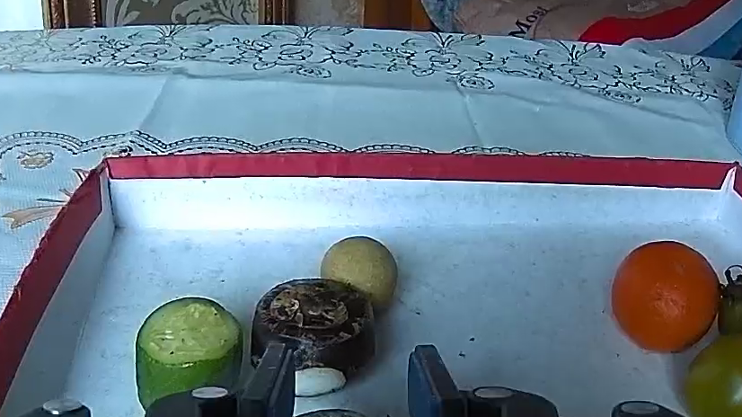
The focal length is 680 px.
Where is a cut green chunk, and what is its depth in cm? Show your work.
Position in the image: (190, 341)
Edge pixels: (135, 361), (240, 332)
Span in the image = √((240 - 135)² + (361 - 332)²) = 109 px
True span ≈ 3.3 cm
Distance = focal length × true span / span in the image = 680 × 3.3 / 109 = 20.6 cm
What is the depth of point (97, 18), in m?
0.84
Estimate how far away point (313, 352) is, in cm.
20.2
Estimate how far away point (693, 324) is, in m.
0.22
